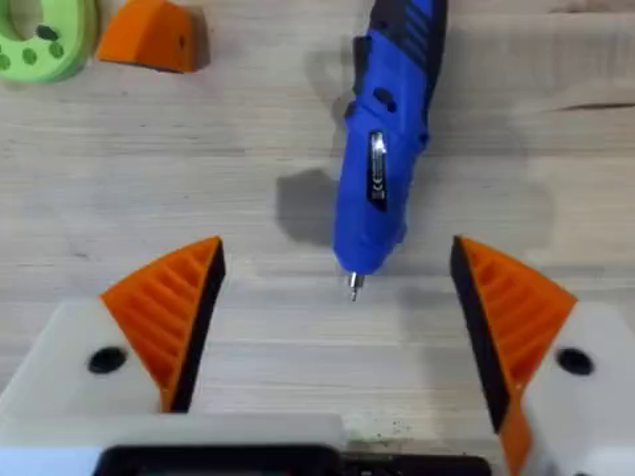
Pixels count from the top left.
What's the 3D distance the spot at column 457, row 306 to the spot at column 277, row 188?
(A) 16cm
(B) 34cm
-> (A) 16cm
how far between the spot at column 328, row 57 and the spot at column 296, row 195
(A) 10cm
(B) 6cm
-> (A) 10cm
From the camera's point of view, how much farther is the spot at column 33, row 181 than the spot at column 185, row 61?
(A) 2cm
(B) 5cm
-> (B) 5cm
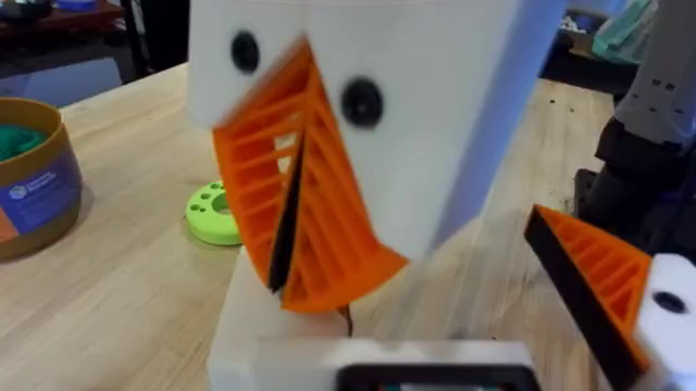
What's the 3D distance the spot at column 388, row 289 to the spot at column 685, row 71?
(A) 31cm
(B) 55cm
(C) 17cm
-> (A) 31cm
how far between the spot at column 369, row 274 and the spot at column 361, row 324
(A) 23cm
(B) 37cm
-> (A) 23cm
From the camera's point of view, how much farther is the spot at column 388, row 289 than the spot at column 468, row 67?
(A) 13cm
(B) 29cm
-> (B) 29cm
